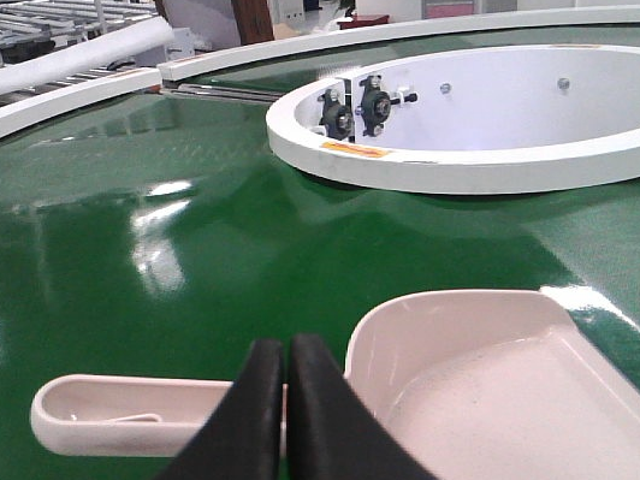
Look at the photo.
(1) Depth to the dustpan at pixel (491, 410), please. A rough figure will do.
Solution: 33 centimeters
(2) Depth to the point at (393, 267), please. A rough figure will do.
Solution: 48 centimeters
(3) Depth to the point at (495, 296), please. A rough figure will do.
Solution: 36 centimeters
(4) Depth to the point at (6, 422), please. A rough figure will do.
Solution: 35 centimeters
